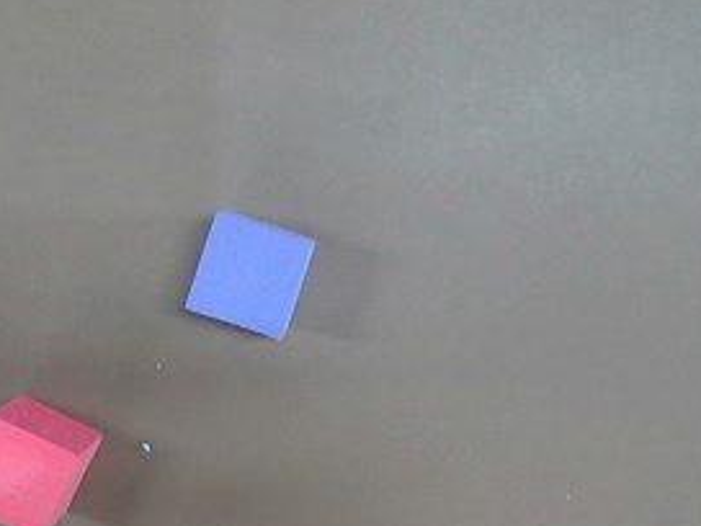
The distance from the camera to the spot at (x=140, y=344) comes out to 0.649 metres.
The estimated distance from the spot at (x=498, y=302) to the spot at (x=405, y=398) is 0.086 metres.
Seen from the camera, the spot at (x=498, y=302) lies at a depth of 0.644 metres.
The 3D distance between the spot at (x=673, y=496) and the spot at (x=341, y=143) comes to 0.319 metres.
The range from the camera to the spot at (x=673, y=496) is 0.649 metres.
